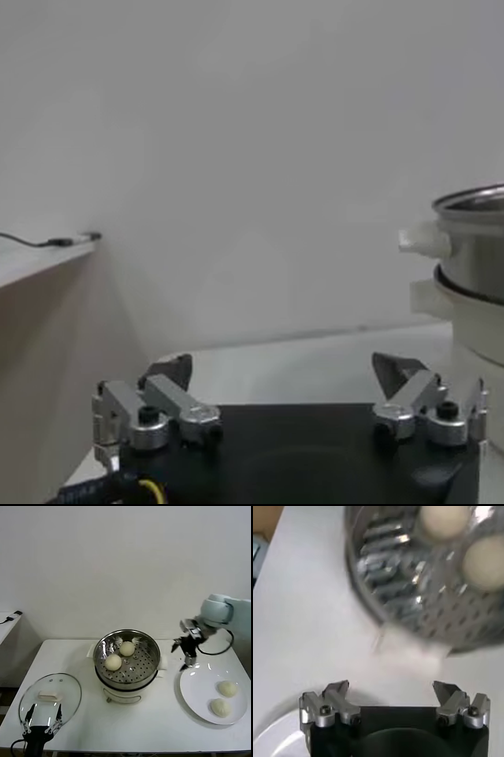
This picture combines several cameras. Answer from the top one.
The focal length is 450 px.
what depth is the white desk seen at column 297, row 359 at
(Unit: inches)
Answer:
25.8
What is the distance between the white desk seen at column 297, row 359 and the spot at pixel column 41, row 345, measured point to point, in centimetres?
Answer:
47.6
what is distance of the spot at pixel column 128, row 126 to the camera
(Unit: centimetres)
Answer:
72.6
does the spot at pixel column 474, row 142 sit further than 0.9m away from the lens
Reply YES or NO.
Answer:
NO
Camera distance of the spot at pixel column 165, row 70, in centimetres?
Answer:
70.3
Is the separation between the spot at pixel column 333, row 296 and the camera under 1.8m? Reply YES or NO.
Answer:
YES
